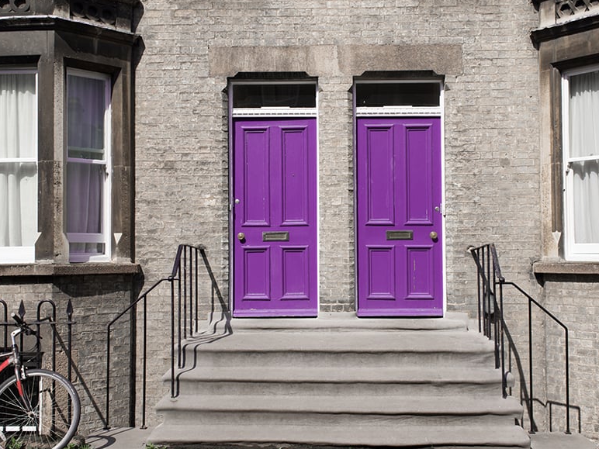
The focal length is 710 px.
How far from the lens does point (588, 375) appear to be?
7.18m

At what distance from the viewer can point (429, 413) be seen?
6309 millimetres

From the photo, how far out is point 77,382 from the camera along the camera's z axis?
7.44 meters

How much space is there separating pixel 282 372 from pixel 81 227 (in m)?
2.84

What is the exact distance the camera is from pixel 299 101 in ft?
27.1

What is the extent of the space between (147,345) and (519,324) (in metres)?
4.13

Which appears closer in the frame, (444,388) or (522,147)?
(444,388)

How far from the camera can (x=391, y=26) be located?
7.99 metres

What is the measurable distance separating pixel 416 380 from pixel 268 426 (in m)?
1.44

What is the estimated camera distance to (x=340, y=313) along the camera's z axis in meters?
7.85

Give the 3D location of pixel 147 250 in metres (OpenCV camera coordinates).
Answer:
(-1.70, 0.30, 8.02)

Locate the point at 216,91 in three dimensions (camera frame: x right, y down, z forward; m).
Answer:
(-0.94, -1.50, 8.08)

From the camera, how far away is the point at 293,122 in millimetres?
8180

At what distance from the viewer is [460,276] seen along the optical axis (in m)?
7.79

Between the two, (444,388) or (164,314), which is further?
(164,314)

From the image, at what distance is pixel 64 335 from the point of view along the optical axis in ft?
24.3

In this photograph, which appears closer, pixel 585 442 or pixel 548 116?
pixel 585 442

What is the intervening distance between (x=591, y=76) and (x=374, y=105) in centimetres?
240

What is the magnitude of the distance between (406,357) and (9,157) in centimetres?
470

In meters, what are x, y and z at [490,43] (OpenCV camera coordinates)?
(2.15, -2.03, 7.92)

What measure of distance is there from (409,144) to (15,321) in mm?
4529
